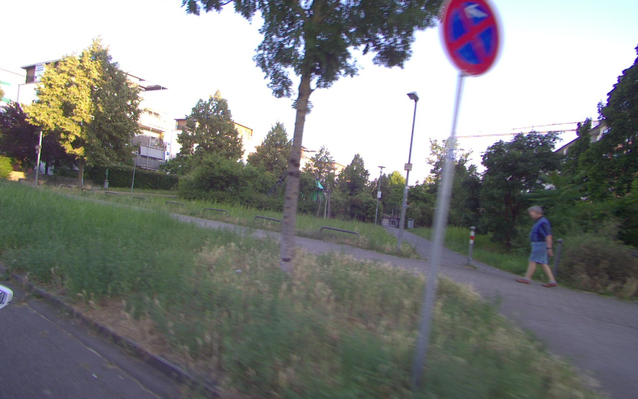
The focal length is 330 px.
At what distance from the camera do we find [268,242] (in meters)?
7.06

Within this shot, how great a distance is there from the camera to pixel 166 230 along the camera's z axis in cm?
764

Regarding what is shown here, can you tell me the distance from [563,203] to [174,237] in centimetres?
1206

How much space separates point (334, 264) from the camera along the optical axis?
6.30 m

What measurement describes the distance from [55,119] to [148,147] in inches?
989

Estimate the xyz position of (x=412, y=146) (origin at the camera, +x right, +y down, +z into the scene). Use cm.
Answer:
(265, -173, 945)

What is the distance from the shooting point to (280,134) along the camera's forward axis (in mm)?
44993

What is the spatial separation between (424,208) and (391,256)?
885 inches

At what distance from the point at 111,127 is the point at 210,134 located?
40.3 ft

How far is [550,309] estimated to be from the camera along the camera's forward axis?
5464 mm

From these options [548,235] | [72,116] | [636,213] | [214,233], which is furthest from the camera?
[72,116]

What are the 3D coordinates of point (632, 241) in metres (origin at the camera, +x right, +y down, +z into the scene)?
(9.81, 0.99, 10.30)

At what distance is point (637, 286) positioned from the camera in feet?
23.1

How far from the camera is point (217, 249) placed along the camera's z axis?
6.21 metres

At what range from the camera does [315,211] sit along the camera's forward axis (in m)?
23.6

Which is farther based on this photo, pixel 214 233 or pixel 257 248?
pixel 214 233

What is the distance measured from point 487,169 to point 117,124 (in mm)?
24633

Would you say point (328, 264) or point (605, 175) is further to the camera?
point (605, 175)

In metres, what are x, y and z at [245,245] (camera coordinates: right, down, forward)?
(-1.64, 0.77, 7.16)

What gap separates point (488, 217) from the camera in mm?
13368

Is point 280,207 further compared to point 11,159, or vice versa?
point 11,159

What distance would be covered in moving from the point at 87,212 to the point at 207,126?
1142 inches

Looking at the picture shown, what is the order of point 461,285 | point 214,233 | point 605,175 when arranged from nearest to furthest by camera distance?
point 461,285 → point 214,233 → point 605,175
